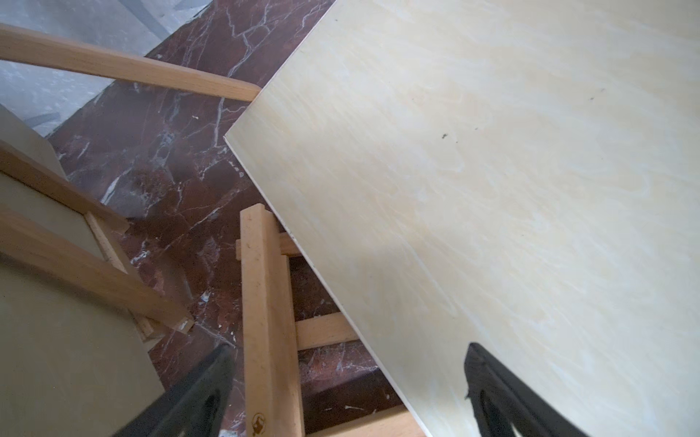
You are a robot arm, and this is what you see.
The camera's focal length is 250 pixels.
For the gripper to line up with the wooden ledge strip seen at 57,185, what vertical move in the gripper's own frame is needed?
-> Up: 0.5 inches
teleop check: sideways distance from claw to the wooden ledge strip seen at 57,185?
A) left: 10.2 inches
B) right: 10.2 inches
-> A) left: 10.2 inches
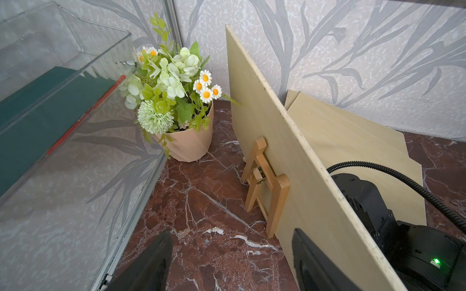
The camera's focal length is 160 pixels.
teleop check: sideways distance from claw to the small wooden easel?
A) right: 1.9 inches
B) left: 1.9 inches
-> A) right: 1.9 inches
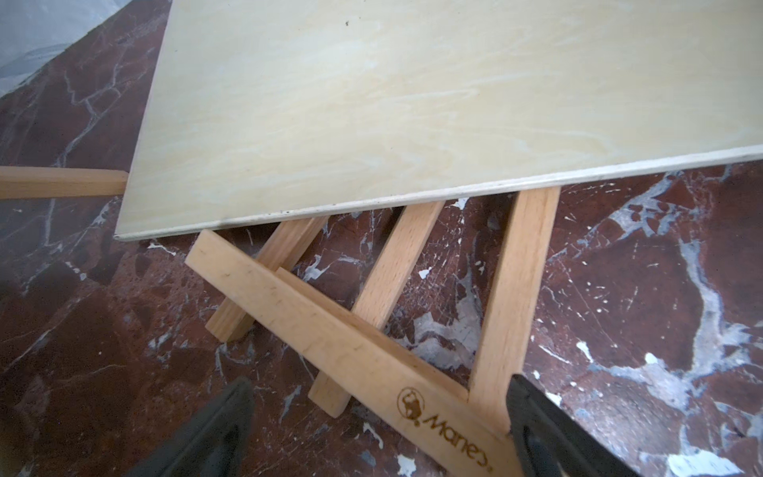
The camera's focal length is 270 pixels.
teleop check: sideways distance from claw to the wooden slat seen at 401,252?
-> Right: 0.5 inches
